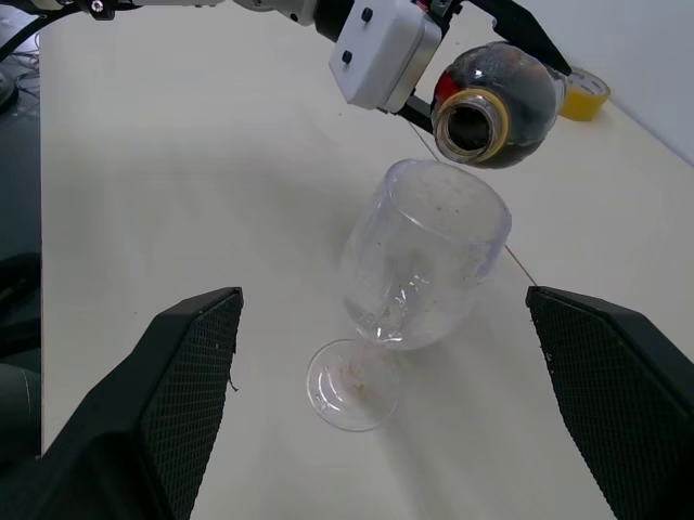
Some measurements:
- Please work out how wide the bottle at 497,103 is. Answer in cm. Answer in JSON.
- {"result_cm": 6}
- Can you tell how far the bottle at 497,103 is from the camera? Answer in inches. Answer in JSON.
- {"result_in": 7}
